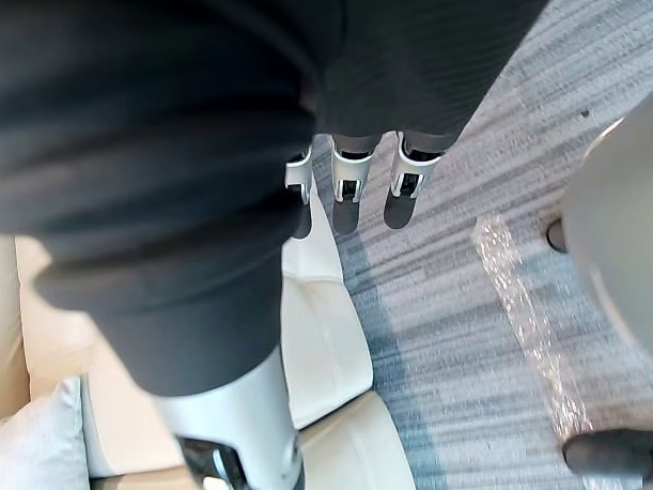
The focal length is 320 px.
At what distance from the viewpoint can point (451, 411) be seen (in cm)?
59.9

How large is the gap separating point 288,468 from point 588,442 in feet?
2.063

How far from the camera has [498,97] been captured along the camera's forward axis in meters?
0.601

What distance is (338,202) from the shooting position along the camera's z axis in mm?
176

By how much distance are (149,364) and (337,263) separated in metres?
0.639

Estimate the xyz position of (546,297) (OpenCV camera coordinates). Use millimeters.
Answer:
(365, 88, 537)

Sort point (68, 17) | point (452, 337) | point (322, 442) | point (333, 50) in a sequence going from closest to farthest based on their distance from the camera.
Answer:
point (68, 17) → point (333, 50) → point (322, 442) → point (452, 337)

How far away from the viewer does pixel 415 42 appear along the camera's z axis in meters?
0.062

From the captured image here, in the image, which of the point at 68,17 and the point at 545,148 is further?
the point at 545,148

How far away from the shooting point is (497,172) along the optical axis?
59.2cm

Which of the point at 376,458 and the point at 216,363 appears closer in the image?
the point at 216,363

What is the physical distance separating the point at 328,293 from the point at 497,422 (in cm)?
37.5

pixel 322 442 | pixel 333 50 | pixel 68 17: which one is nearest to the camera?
pixel 68 17

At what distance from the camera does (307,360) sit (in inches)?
20.36

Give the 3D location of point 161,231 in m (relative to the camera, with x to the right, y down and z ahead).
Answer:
(-0.027, -0.002, 0.053)

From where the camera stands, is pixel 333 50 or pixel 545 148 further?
pixel 545 148

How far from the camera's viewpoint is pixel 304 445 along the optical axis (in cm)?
45.1

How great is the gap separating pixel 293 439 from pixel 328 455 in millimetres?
470

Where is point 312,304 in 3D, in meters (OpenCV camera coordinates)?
(-0.025, 0.109, 0.590)

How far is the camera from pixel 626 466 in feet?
1.470

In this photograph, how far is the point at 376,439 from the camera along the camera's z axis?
1.853 ft

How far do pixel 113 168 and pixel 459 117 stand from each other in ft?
0.274

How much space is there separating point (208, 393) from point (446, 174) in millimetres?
648
